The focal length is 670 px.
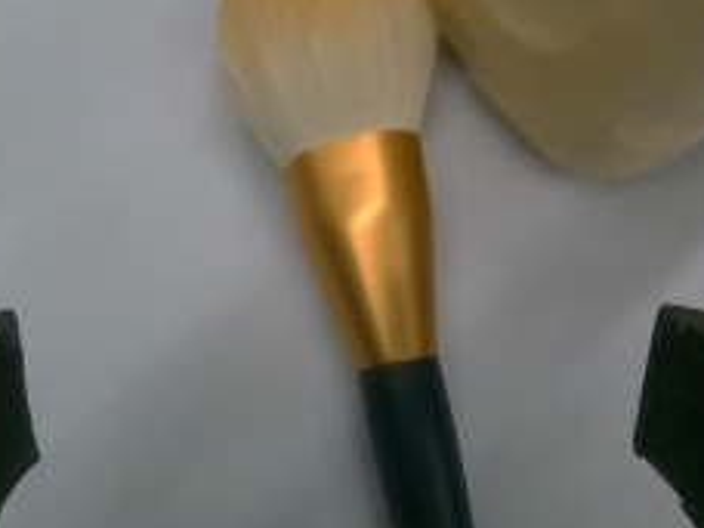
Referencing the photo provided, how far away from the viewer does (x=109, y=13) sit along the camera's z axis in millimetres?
159

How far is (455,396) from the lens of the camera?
14.8 centimetres

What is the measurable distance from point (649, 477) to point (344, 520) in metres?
0.066

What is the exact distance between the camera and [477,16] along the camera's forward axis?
14.3 centimetres

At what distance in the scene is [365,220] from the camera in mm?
132

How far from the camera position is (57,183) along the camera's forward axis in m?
0.147

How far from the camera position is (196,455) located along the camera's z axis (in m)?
0.137

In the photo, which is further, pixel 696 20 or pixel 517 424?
pixel 517 424

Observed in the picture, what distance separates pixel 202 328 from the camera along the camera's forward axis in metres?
0.144

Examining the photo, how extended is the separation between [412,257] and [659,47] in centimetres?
5.3

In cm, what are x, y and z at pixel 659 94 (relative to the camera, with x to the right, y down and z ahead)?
(5.2, -2.9, 12.3)

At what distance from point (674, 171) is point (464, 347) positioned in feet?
0.220

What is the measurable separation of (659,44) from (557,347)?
0.067 metres

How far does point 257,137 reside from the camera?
0.463ft

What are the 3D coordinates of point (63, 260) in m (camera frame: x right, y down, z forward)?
(-0.065, -0.001, 0.143)

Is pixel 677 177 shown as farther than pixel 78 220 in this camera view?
Yes

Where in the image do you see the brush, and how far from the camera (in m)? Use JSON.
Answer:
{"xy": [368, 264], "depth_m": 0.131}

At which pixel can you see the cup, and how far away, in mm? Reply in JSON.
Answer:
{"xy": [665, 26], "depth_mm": 111}
